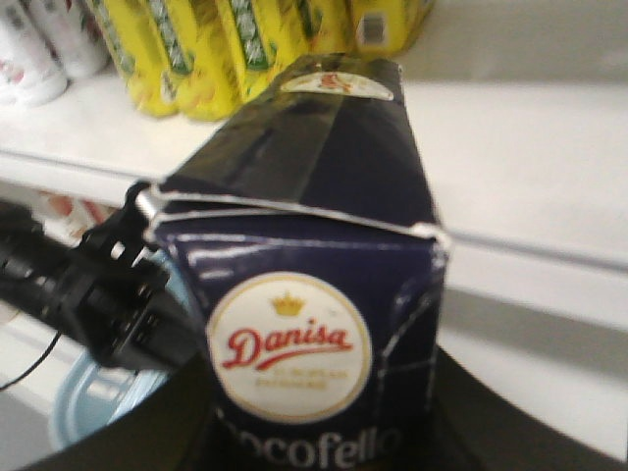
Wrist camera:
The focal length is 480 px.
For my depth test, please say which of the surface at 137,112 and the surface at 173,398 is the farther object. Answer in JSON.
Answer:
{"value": "surface at 137,112"}
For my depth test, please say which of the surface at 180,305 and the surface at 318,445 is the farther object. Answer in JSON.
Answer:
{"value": "surface at 180,305"}
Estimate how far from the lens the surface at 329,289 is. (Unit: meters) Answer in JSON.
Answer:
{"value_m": 0.06}
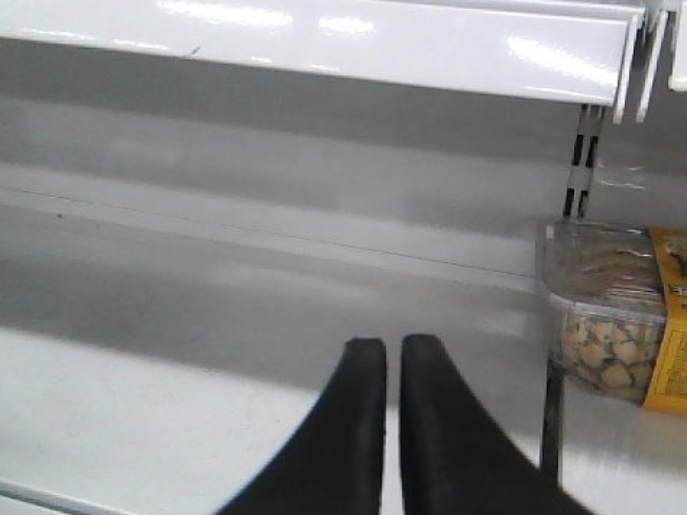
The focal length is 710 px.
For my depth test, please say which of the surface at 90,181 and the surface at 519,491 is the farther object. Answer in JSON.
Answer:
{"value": "surface at 90,181"}
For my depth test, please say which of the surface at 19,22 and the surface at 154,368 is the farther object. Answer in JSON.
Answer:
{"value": "surface at 154,368"}
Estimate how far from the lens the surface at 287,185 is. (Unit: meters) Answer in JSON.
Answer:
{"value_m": 0.70}
